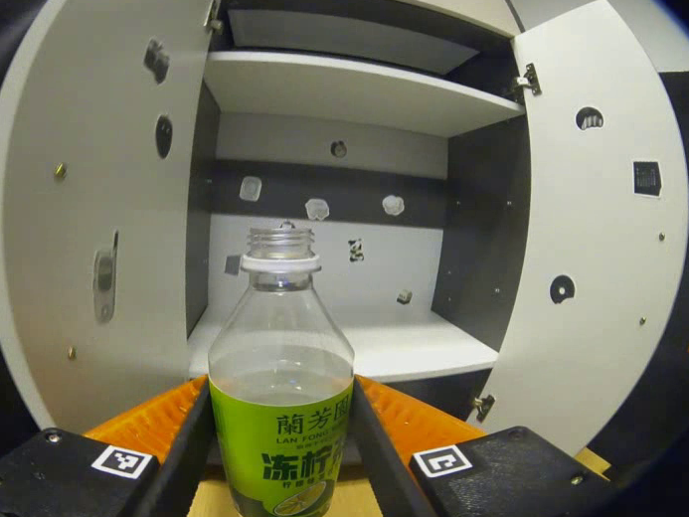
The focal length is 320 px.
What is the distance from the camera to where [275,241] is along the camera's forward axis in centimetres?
11.9

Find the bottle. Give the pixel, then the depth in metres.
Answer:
(281,393), 0.103 metres

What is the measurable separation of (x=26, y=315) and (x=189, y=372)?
11.49 inches

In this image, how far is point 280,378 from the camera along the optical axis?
106mm

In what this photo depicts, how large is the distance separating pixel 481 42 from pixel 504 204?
0.330 meters

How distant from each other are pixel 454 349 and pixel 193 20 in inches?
23.94

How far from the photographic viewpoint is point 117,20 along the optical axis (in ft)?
0.289

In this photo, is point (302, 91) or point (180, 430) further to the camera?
point (302, 91)

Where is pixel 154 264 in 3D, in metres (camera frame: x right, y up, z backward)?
(-0.149, -0.008, -0.219)

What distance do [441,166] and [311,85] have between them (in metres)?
0.355

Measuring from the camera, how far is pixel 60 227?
94 mm

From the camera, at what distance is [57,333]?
9.2 centimetres

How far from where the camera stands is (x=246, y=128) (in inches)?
21.03

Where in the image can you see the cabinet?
(358, 90)

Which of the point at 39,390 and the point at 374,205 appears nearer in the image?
the point at 39,390

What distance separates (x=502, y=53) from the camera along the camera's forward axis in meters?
0.391

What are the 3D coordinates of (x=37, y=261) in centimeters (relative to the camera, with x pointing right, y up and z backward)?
(-11.6, -0.4, -8.0)

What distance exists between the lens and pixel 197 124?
361mm

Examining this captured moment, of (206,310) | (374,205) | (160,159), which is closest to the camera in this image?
(160,159)
